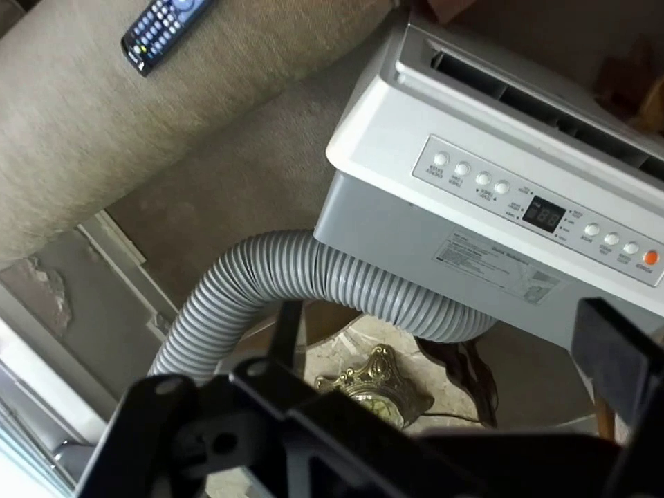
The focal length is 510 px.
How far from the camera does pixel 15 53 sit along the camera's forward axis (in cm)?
72.1

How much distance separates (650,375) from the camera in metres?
0.121

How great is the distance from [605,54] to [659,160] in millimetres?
751

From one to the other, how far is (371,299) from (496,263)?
0.289 metres

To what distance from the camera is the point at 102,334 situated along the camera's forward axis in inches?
57.54

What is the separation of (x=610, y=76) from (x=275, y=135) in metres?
0.845

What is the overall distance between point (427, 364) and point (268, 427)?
929 mm

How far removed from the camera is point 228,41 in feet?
2.088

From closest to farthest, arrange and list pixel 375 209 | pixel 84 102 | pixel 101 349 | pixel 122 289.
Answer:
pixel 375 209
pixel 84 102
pixel 101 349
pixel 122 289

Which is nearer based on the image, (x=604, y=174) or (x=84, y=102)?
(x=604, y=174)

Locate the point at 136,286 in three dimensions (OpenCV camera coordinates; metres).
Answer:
(-0.629, 0.120, 1.654)

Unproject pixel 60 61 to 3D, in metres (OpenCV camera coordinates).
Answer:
(-0.357, -0.246, 0.681)

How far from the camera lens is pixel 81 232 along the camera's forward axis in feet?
5.140

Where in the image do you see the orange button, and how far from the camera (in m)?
[651,257], 0.555 m

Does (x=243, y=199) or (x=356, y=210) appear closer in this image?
(x=356, y=210)

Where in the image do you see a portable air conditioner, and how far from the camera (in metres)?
[527,158], 0.531 metres

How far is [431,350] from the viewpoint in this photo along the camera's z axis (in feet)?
3.291

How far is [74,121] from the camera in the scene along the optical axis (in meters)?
0.705

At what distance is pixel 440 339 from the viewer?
0.873m
